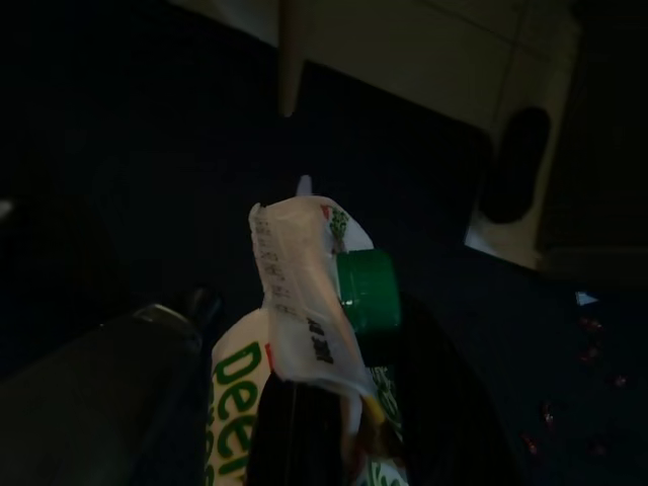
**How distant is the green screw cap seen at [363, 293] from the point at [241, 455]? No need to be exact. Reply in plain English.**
Just about 5 centimetres.

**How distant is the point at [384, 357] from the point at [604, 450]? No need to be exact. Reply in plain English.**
Just about 96 centimetres.

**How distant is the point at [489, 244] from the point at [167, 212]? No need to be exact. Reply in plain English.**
Just about 55 centimetres.

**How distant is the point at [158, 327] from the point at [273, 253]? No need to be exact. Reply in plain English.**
Just about 26 centimetres.

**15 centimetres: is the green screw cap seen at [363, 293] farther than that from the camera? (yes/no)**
No.

